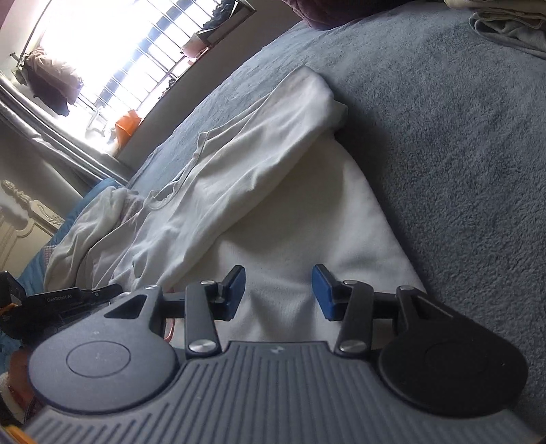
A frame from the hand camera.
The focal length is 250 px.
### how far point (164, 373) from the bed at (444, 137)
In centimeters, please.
About 18.0 cm.

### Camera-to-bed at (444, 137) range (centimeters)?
Approximately 13.4 cm.

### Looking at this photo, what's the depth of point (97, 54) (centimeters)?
Roughly 154.9 cm from the viewpoint.

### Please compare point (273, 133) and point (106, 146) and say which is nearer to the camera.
Point (273, 133) is closer.

